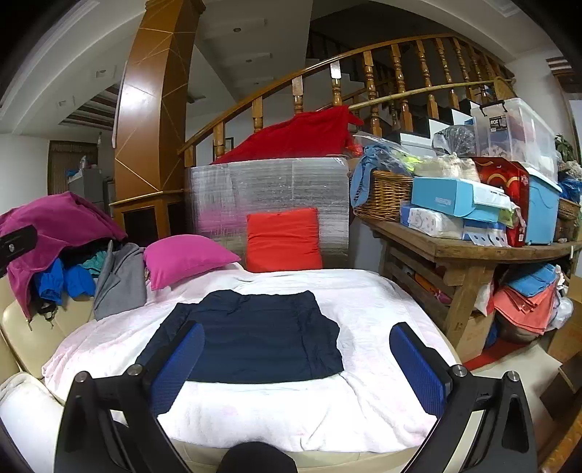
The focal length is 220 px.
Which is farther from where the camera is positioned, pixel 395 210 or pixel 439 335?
pixel 395 210

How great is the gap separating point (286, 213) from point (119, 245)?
3.159 feet

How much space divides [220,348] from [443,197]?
73.8 cm

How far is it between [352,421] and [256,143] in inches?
52.05

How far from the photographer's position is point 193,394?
14.82 inches

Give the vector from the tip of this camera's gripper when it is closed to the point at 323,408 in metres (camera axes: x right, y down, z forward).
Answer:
(0.054, 0.257, 0.229)

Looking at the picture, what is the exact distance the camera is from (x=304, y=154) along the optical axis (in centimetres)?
119.0

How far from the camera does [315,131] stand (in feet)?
3.804

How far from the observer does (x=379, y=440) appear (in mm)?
278

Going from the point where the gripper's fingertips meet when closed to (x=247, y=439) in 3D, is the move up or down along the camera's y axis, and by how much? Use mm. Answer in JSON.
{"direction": "down", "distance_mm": 291}

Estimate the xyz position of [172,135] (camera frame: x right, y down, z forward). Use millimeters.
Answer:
(-759, -754, 1090)

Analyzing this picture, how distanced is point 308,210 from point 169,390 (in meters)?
1.234

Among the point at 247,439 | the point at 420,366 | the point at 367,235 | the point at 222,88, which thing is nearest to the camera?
the point at 420,366

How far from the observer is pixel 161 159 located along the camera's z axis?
1017mm

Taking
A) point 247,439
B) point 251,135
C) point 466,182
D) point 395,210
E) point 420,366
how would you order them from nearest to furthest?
1. point 420,366
2. point 247,439
3. point 466,182
4. point 395,210
5. point 251,135

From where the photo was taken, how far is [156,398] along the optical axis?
6.1 cm

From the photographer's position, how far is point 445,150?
3.004ft

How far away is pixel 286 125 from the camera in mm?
1153

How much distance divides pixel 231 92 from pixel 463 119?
3768mm

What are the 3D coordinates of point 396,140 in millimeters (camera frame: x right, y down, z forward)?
(671, -763, 1223)

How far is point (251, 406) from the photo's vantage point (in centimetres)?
36.0

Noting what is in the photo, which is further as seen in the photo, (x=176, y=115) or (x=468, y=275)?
(x=176, y=115)

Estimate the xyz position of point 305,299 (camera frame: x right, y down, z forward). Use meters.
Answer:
(0.032, 0.126, 0.646)

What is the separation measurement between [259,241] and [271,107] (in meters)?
3.617

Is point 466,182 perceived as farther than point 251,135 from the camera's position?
No

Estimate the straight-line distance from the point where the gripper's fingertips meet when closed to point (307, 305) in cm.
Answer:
50.5

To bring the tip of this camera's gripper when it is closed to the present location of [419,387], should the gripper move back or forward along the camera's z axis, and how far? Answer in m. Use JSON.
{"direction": "back", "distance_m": 0.054}
